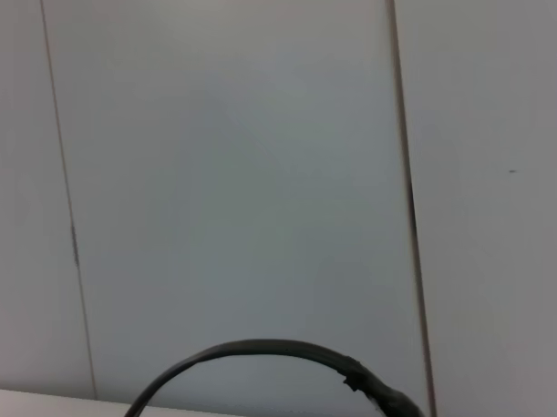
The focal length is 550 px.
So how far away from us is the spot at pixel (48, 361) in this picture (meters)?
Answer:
0.66 m.
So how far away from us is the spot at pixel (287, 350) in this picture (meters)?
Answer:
0.51 m.
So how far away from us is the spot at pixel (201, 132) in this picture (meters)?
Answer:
0.53 m.
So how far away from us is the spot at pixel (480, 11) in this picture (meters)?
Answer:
0.40 m.
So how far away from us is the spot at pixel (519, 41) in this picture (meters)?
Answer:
0.39 m.
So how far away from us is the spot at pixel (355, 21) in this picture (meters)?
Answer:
0.45 m.
